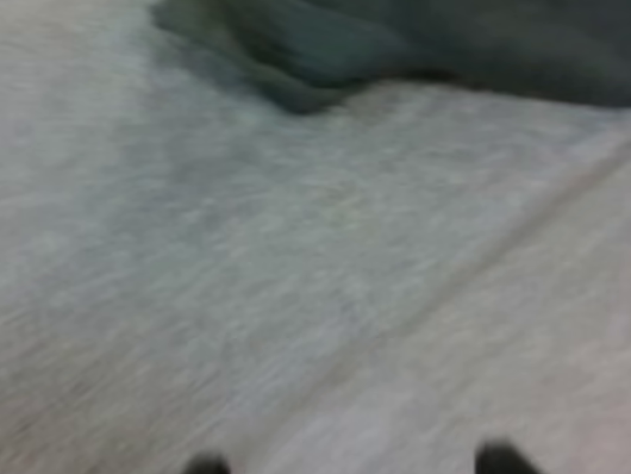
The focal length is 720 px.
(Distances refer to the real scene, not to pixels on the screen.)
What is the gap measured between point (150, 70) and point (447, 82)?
0.121m

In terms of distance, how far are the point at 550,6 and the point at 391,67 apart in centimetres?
7.9

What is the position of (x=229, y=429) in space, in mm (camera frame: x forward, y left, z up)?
(260, 31, -69)

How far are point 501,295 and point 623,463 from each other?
8.3cm

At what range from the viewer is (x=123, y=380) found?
25.6cm

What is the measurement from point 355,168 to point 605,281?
116mm

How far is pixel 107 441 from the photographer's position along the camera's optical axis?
0.823 feet

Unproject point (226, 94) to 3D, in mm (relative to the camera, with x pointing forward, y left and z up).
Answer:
(286, 35, 56)

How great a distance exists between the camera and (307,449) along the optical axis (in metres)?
0.265

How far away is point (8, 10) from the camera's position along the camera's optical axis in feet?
0.907

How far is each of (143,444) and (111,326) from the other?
0.043 m

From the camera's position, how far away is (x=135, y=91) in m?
0.280

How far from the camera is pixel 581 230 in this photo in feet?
1.005

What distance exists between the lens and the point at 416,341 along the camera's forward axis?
0.925 feet

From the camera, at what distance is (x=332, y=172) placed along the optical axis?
288mm

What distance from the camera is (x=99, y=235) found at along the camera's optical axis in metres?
0.266

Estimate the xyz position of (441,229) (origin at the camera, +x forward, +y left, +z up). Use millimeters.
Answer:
(293, -51, 3)

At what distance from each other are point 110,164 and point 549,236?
0.178m
